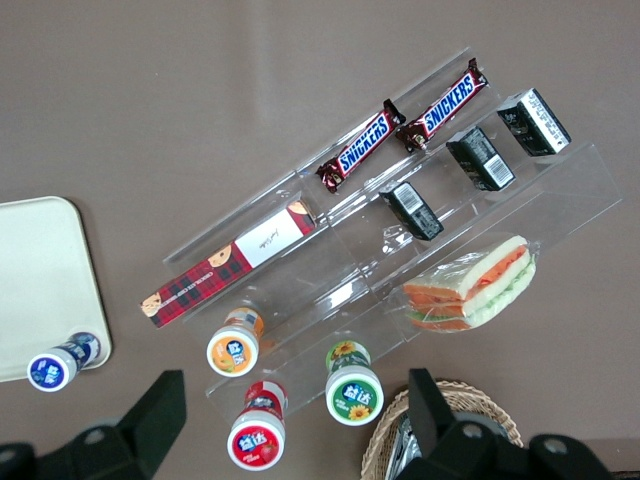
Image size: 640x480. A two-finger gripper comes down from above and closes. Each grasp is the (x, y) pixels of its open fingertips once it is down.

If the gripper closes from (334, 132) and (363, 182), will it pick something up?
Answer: No

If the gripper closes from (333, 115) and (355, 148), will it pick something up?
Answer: No

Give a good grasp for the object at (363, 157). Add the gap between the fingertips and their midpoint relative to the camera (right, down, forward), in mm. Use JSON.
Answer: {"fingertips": [[354, 125], [377, 159]], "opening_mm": 56, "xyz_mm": [58, -137, 537]}

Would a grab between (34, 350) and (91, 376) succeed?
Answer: Yes

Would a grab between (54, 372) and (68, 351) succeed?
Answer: No

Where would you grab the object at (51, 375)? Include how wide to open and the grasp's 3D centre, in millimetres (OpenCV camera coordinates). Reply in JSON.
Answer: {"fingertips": [[45, 342], [80, 382]], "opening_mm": 75, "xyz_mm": [-370, 173, 541]}

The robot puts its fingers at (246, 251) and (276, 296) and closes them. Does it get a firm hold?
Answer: No

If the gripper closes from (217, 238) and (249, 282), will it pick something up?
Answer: Yes

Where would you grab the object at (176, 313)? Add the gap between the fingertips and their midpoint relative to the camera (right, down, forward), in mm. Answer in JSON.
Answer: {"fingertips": [[219, 238], [247, 282]], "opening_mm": 67, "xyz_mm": [-117, 26, 498]}

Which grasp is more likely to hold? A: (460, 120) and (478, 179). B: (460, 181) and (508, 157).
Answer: B

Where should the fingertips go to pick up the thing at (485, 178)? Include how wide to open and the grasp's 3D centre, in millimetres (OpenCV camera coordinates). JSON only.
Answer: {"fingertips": [[457, 180], [498, 142]], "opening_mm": 64, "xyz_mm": [181, -94, 454]}

